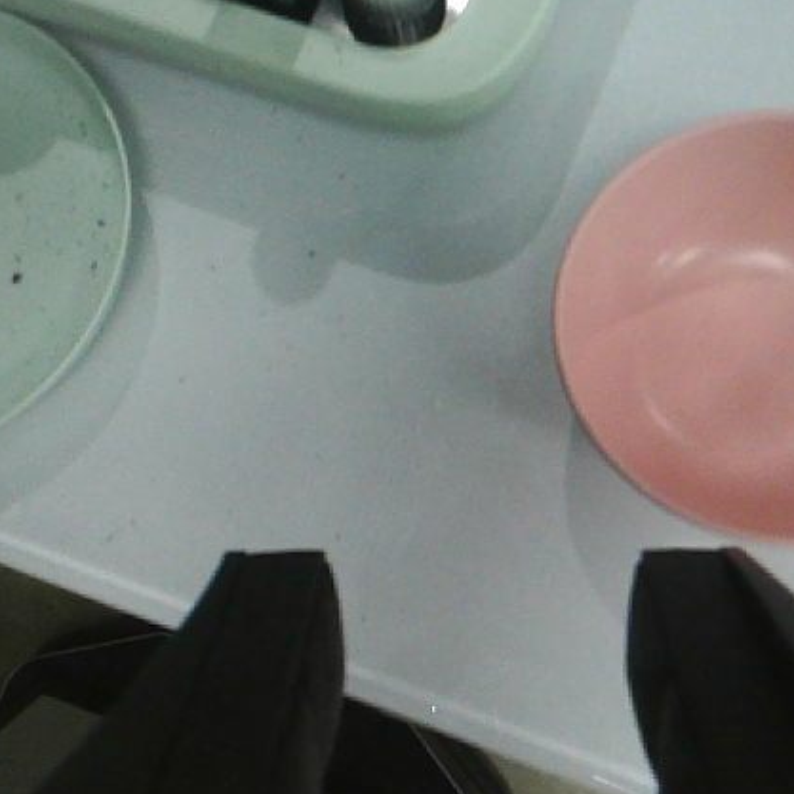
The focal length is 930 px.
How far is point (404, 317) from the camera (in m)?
0.33
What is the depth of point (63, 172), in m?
0.35
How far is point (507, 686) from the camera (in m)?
0.30
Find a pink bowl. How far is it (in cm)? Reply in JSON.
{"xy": [793, 313], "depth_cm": 31.3}
